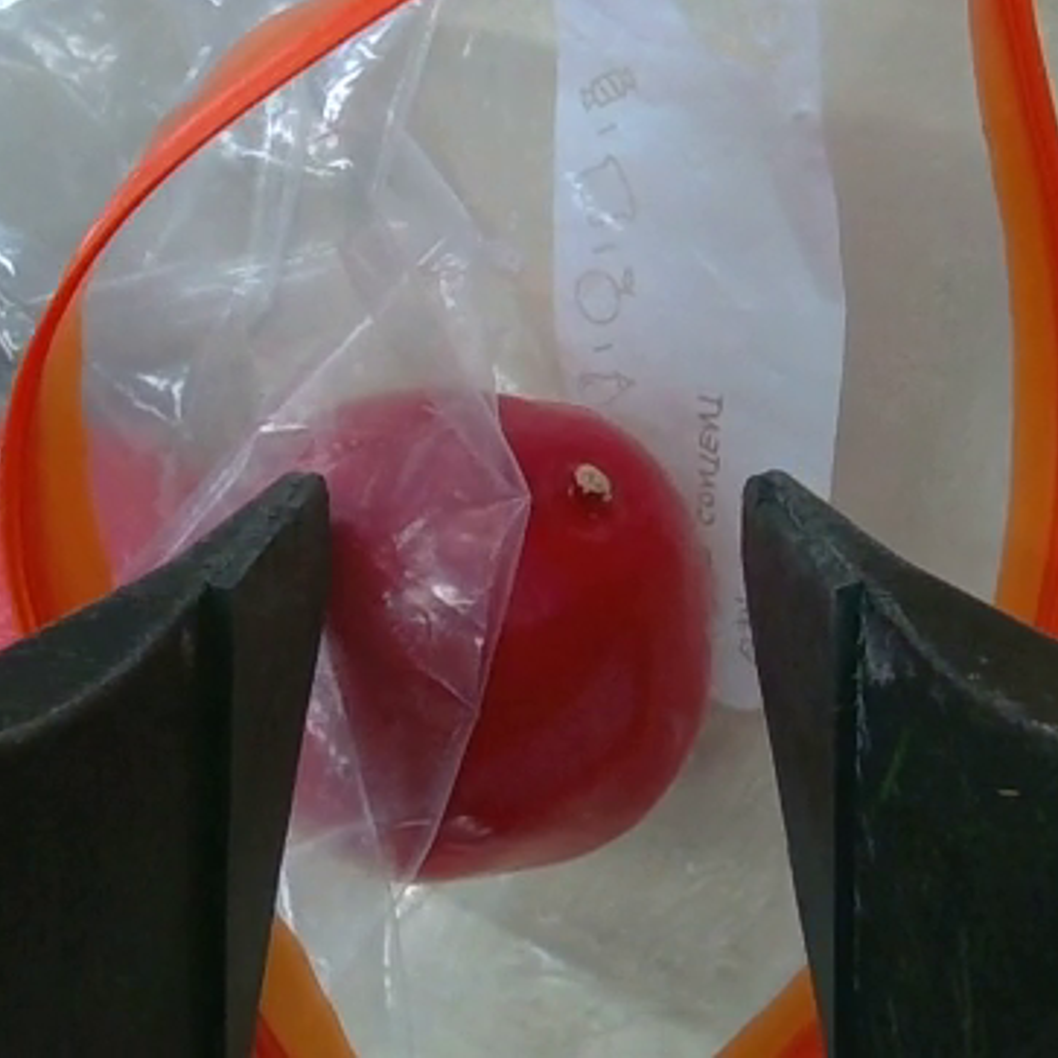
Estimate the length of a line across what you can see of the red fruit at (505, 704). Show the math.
True size ≈ 6.5 cm
Endpoints: (504, 870), (508, 398)
Size in the image = √((508 - 504)² + (870 - 398)²) = 472 px
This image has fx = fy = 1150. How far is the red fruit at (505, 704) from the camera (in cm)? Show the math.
Distance from the camera = focal length × true size / size in the image = 1150 × 6.5 / 472 = 15.8 cm
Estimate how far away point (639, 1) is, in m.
0.223
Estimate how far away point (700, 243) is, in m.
0.211
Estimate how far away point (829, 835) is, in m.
0.105
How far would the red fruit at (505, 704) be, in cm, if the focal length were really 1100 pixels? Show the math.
Distance from the camera = focal length × true size / size in the image = 1100 × 6.5 / 472 = 15.1 cm
